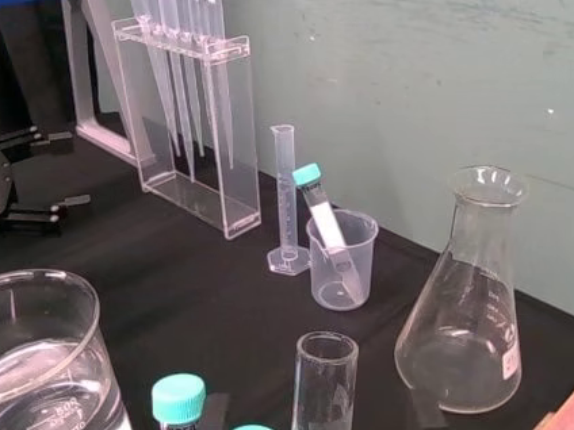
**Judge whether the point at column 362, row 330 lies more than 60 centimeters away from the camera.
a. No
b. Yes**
a

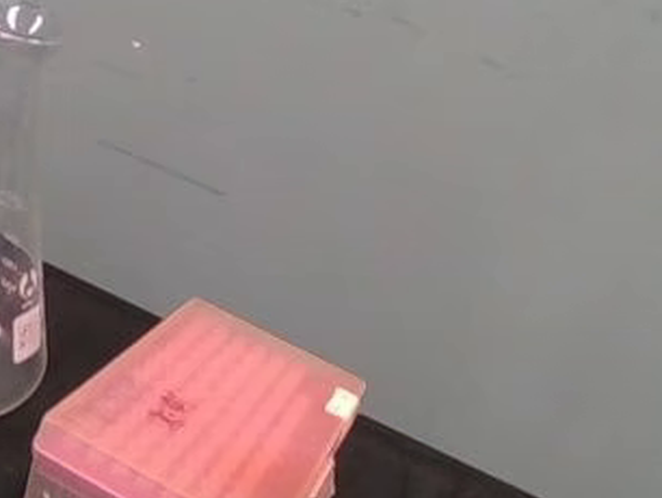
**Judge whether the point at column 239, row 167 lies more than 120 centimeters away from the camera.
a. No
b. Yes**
a

